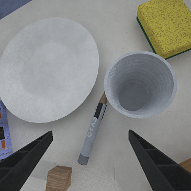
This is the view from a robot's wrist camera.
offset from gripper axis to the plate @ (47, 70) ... Left: 8.3 cm / up: 9.1 cm.
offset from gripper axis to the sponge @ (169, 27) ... Right: 11.4 cm / up: 14.9 cm.
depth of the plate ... 22.6 cm.
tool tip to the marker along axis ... 1.6 cm.
